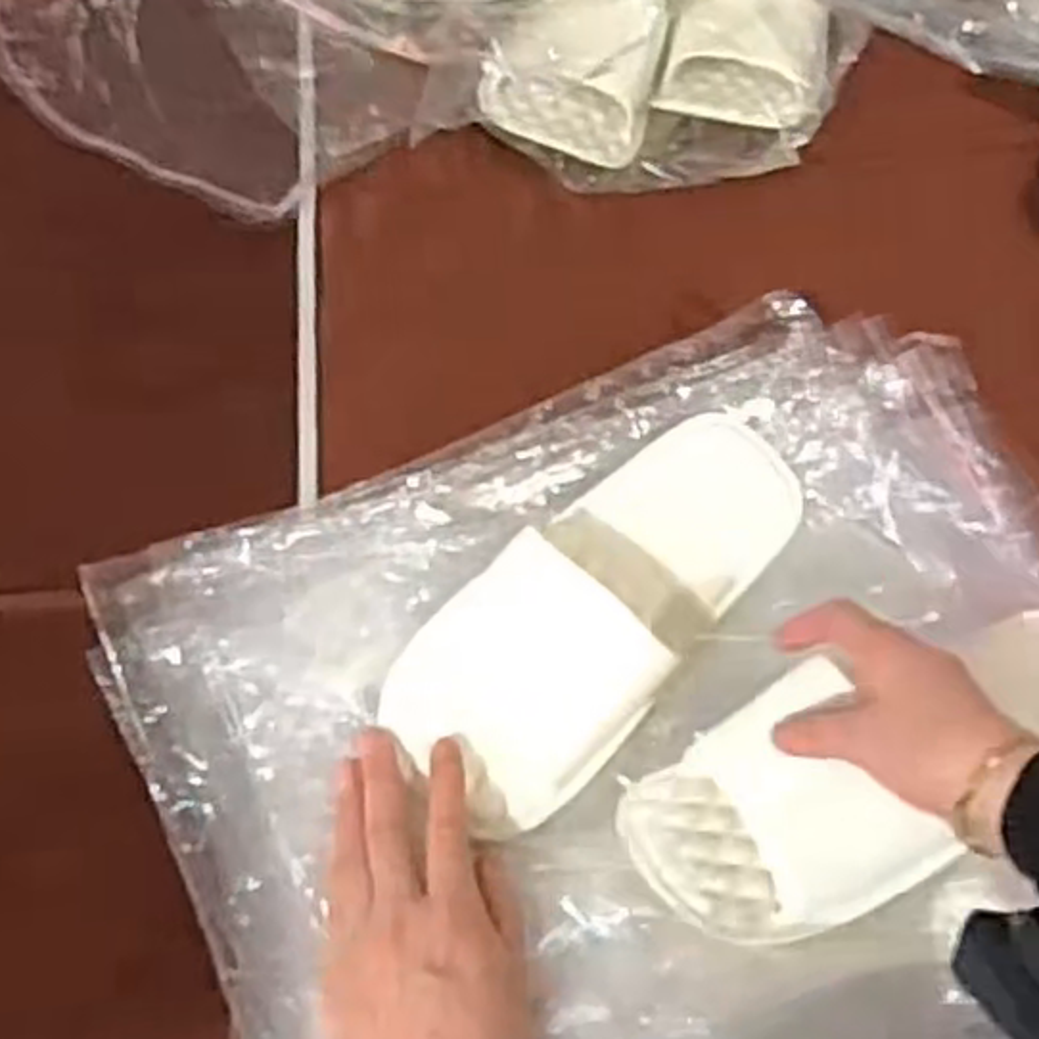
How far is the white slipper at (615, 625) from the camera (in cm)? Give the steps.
Edge pixels: (418, 769), (757, 430)
Real span across the line of sight ~ 22.5 cm
Span in pixels = sqrt((757 - 418)**2 + (769 - 430)**2) = 479 px
Focal length ~ 1270 px
Distance from the camera = focal length * real span / span in pixels = 1270 * 22.5 / 479 = 59.7 cm
